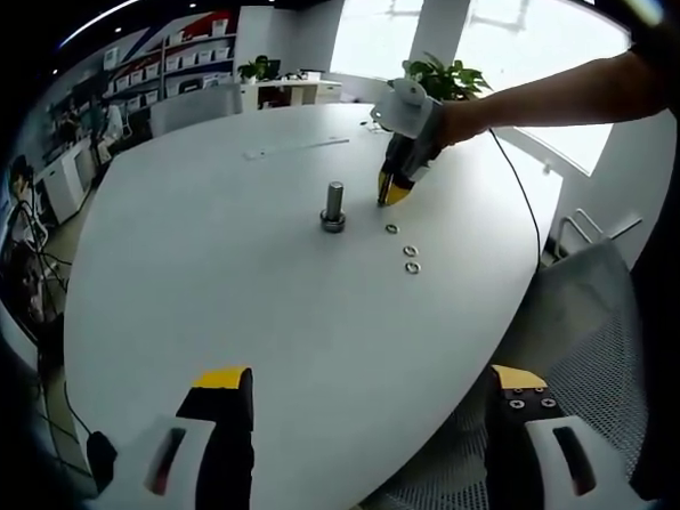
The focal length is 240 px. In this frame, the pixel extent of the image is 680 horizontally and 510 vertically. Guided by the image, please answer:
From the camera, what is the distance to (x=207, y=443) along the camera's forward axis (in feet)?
0.17

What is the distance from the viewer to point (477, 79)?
619mm

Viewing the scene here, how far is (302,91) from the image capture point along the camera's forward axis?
2911mm

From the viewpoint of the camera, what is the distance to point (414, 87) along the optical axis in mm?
218

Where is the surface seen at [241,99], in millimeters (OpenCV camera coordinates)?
(-469, -714, 880)

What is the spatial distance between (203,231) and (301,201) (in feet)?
0.53

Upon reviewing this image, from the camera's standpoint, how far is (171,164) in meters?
0.49

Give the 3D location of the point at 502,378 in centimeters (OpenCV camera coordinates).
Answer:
(7.1, 5.5, 7.9)

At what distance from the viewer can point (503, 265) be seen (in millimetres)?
321

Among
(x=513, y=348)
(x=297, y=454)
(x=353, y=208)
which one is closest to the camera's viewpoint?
(x=297, y=454)

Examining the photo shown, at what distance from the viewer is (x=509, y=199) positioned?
52.7 centimetres

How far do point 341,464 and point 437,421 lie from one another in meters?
0.09

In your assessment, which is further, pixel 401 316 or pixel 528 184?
pixel 528 184

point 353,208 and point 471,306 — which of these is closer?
point 471,306

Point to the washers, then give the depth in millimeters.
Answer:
(411, 251), 318 millimeters

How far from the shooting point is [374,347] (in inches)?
8.42

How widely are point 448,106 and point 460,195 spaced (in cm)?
26.0

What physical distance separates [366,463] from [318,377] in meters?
0.09
